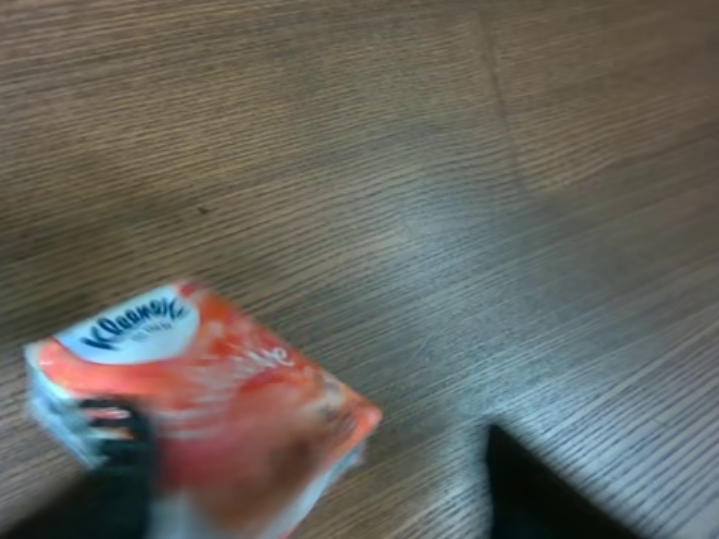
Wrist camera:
In this picture, how far from the camera is pixel (x=495, y=150)? -> Around 25.3 cm
Camera distance of pixel (x=161, y=237)? -> Around 18.4 cm
From the camera's point of view, how much farther is pixel (x=361, y=346) than pixel (x=38, y=282)? -> Around 5.4 cm
How far away from the viewer does pixel (x=565, y=421) sit? -> Around 27.1 cm
Quick one: depth of pixel (x=375, y=168)? -> Around 22.4 cm
Would pixel (x=162, y=222) be more than 43 cm from the camera in this shot? Return a boolean. -> False
Tell me the distance between pixel (x=38, y=282) and pixel (x=161, y=237). -> Around 4.6 cm
